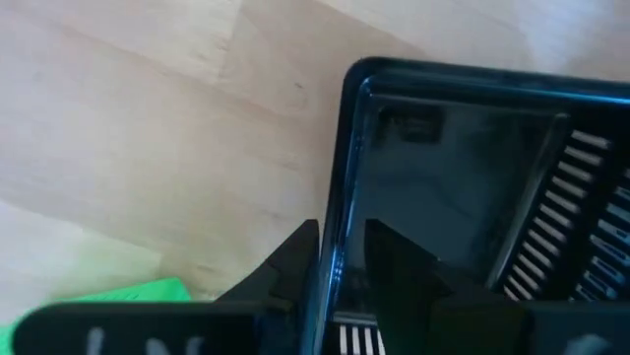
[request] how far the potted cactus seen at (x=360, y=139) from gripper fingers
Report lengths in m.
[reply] I'd need a view that shows the potted cactus, and this one doesn't.
[request] Estimate how much forward motion is left before the fingertips come level with the black basket seen at (x=472, y=187). Report lengths in m.
[reply] 0.040 meters
